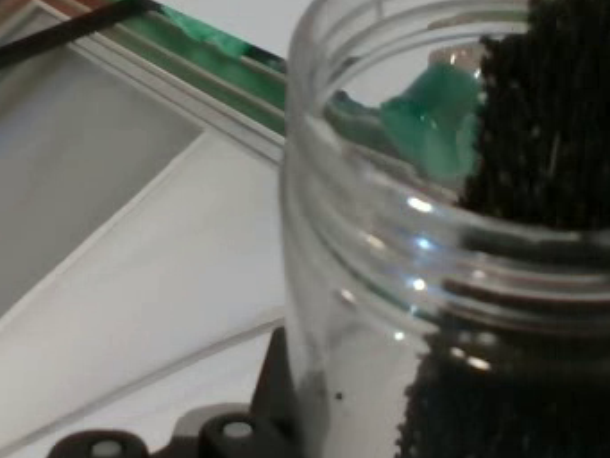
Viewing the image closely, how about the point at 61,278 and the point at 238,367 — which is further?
the point at 61,278

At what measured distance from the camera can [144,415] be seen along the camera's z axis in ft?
2.561

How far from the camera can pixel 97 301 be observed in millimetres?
871

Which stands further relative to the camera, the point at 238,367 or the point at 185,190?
the point at 185,190

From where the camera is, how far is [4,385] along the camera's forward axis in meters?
0.848

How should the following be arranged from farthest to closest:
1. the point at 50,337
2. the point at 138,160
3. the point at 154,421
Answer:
the point at 138,160 > the point at 50,337 > the point at 154,421

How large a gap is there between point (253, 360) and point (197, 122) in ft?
0.840

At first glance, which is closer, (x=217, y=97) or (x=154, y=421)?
(x=154, y=421)

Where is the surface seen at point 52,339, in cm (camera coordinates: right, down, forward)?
(-20.2, 8.8, 86.3)

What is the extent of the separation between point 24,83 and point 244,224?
370 millimetres

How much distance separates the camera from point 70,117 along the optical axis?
1.044 metres

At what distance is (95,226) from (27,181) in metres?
0.115

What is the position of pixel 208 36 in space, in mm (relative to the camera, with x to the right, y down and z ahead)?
(-80, -160, 888)

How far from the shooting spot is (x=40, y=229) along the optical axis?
954 mm

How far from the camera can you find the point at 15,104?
109.1cm

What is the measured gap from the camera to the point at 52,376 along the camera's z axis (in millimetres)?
836

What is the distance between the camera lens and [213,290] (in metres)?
0.833

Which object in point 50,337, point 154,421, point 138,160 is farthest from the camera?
point 138,160

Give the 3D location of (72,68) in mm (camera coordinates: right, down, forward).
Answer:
(-239, -165, 1097)

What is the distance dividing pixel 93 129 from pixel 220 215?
20.6 centimetres

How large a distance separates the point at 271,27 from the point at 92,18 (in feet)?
0.722

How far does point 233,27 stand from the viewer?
677 mm

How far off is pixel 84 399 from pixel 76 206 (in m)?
0.211
